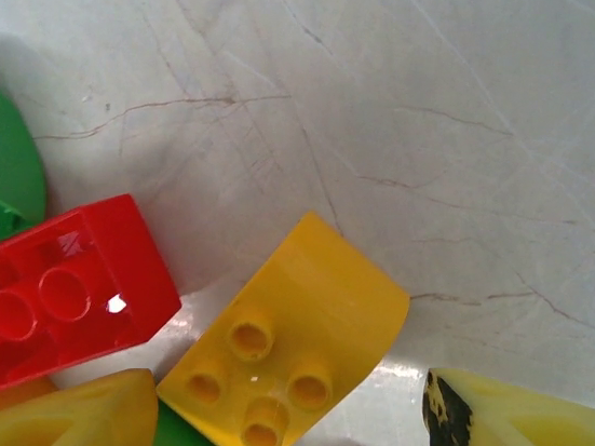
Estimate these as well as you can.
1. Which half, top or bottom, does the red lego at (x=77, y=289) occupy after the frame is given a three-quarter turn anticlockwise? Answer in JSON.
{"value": "top"}
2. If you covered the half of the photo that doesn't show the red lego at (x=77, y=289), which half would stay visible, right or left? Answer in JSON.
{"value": "left"}
